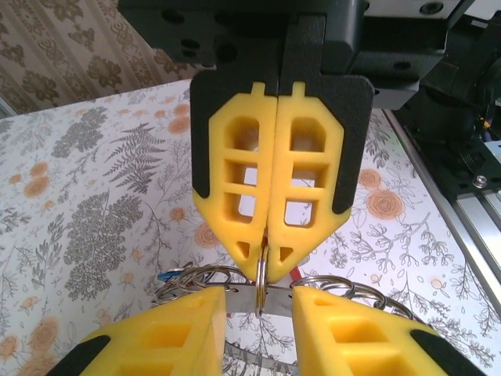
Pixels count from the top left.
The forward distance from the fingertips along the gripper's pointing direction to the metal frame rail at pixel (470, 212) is 211 millimetres.
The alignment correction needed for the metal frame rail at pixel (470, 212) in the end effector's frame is 229 millimetres to the right and 92 millimetres down.
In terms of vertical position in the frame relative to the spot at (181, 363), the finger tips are further up.
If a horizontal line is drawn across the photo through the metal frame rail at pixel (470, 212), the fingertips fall below it.
